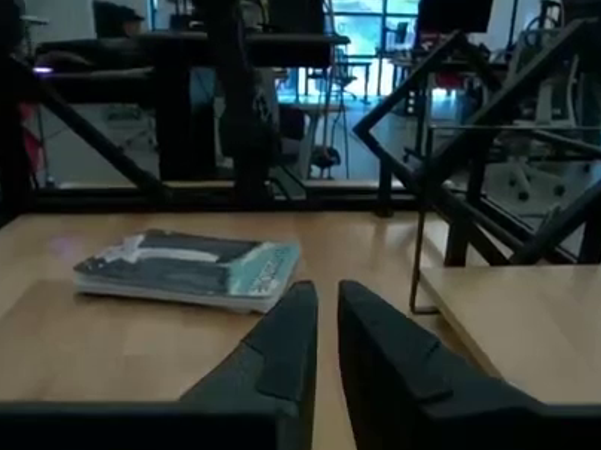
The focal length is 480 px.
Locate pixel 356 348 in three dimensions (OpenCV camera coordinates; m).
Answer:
(0.009, 0.021, 0.083)

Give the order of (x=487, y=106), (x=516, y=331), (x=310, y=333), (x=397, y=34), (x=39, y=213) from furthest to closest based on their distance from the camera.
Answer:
(x=397, y=34) → (x=39, y=213) → (x=487, y=106) → (x=516, y=331) → (x=310, y=333)

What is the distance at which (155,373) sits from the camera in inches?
15.17

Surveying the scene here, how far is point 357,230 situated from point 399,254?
96 millimetres

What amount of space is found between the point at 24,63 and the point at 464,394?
32.77 inches

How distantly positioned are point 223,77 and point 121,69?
2.098ft

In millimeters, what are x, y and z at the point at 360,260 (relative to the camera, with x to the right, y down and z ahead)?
(74, 44, 609)

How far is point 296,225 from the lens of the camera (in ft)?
2.397

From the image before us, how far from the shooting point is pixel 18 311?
1.543ft

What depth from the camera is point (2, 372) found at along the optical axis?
0.380m

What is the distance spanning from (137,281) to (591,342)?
1.315ft

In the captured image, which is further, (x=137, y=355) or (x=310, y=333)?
(x=137, y=355)

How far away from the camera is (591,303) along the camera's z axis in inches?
16.24

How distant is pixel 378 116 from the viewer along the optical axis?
712 mm

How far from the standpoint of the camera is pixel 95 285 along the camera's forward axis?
0.492m

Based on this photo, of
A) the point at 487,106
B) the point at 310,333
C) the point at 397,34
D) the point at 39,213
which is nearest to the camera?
the point at 310,333

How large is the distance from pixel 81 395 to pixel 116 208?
467 millimetres

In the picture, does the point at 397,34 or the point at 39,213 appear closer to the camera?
the point at 39,213

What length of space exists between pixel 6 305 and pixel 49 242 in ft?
0.569

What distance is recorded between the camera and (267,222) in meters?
0.735

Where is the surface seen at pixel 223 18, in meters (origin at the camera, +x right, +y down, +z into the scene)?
(-0.091, -0.246, 0.567)

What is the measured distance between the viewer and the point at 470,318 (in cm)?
38.5

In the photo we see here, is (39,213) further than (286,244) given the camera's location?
Yes
